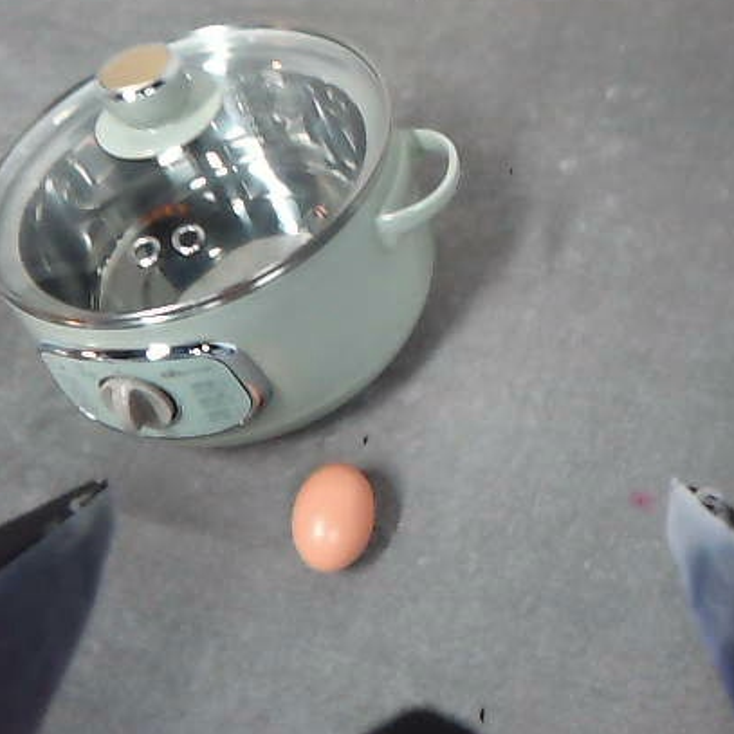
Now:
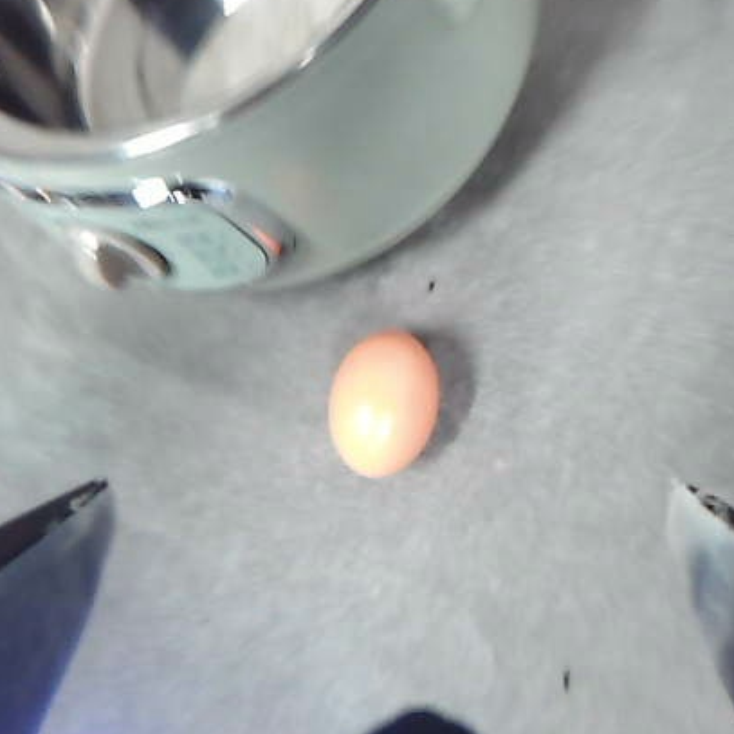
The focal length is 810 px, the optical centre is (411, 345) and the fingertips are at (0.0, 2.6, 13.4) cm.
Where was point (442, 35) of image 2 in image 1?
[379, 255]
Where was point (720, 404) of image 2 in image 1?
[575, 503]
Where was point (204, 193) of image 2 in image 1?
[216, 350]
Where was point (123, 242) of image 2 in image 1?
[148, 388]
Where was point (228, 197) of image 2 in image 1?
[231, 354]
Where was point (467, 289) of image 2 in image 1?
[392, 440]
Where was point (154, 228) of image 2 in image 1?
[174, 377]
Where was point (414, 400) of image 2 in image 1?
[356, 512]
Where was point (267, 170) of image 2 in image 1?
[260, 337]
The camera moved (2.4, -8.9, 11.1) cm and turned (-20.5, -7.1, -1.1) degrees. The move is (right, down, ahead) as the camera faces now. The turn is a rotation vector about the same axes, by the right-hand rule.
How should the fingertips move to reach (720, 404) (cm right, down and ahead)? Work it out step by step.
Same point in image 1: (575, 503)
Lens distortion: small
With the camera's turn undone = (575, 503) rotated by (20.5, 7.1, 1.1) degrees = (682, 214)
Shift in y = 214 − 404 = -190 px
Pixels from centre = 214 − 345 = -131 px
Depth = (focal length × move down − pixels from centre × move ahead) / shift = (810 × (-8.9) − (-131) × 11.1) / (-190) = (-7209 − (-1454.1)) / (-190) = -5754.9 / (-190) = 30.3 cm
Right of the camera = (x − centre x) × depth / focal length = (720 − 411) × 30.3 / 810 = 11.6 cm
Down from the camera = (y − centre y) × depth / focal length = (404 − 345) × 30.3 / 810 = 2.2 cm
From the fingertips = (right, down, depth) − fingertips = (11.6, 2.2, 30.3) − (0.0, 2.6, 13.4) = (11.6, -0.4, 16.9) cm
Is that point where the fingertips would close? no
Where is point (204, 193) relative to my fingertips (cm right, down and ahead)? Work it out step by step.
Same point in image 1: (216, 350)
Lens distortion: small
With the camera's turn undone = (216, 350) rotated by (20.5, 7.1, 1.1) degrees = (314, 48)
Shift in y = 48 − 193 = -145 px
Pixels from centre = 48 − 345 = -297 px
Depth = (focal length × move down − pixels from centre × move ahead) / shift = (810 × (-8.9) − (-297) × 11.1) / (-145) = (-7209 − (-3296.7)) / (-145) = -3912.3 / (-145) = 27.0 cm
Right of the camera = (x − centre x) × depth / focal length = (204 − 411) × 27.0 / 810 = -6.9 cm
Down from the camera = (y − centre y) × depth / focal length = (193 − 345) × 27.0 / 810 = -5.1 cm
From the fingertips = (right, down, depth) − fingertips = (-6.9, -5.1, 27.0) − (0.0, 2.6, 13.4) = (-6.9, -7.7, 13.6) cm
Is that point where the fingertips would close? no
